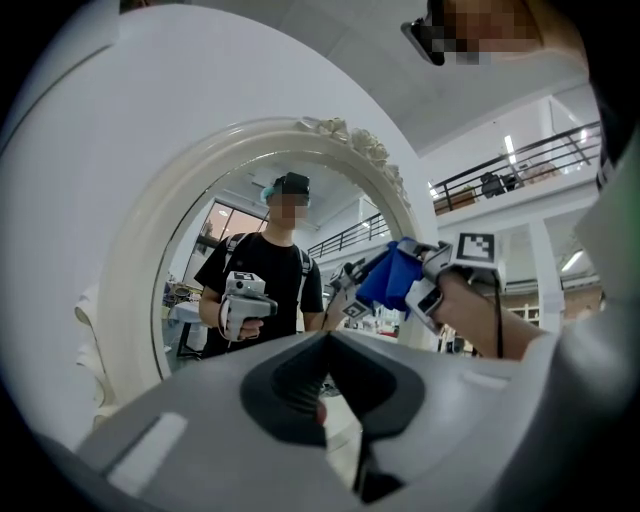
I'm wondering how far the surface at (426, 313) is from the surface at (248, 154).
approx. 0.323 m
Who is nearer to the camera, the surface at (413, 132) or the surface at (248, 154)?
the surface at (248, 154)
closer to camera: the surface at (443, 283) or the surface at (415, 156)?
the surface at (443, 283)
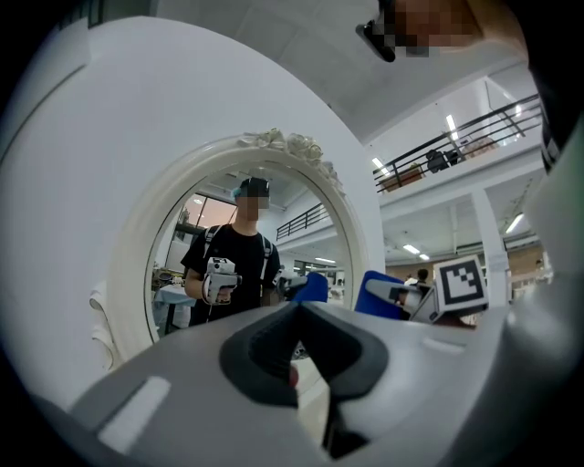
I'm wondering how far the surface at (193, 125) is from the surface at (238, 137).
approx. 0.100 m
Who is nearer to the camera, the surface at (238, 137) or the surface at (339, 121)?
the surface at (238, 137)
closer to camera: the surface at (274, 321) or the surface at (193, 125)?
the surface at (274, 321)
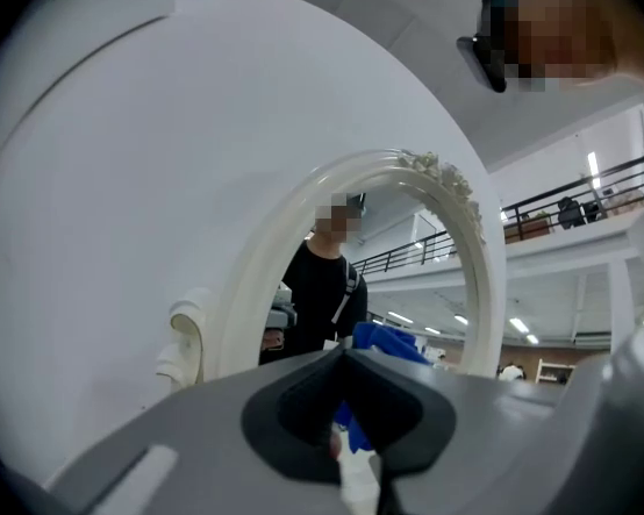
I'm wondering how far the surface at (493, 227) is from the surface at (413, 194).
approx. 0.451 m
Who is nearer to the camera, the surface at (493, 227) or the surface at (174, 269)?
the surface at (174, 269)
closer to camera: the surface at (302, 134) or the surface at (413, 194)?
the surface at (302, 134)
